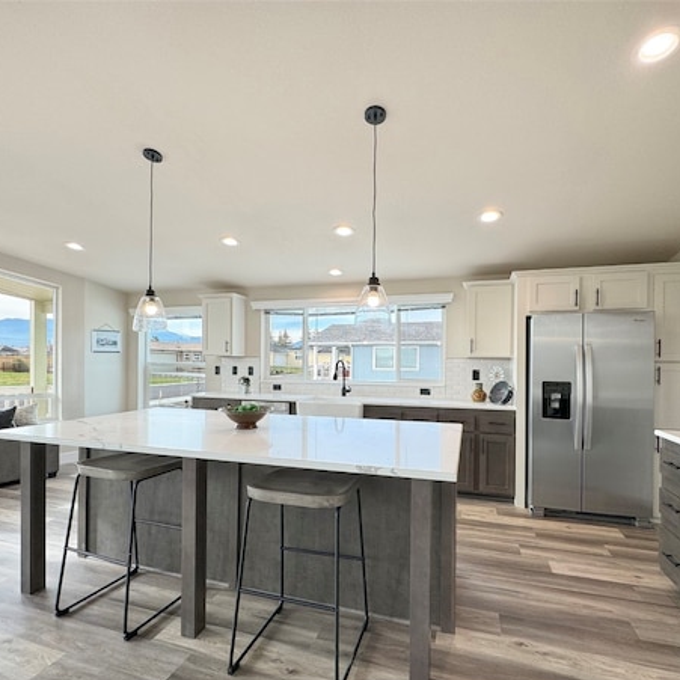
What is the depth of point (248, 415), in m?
2.31
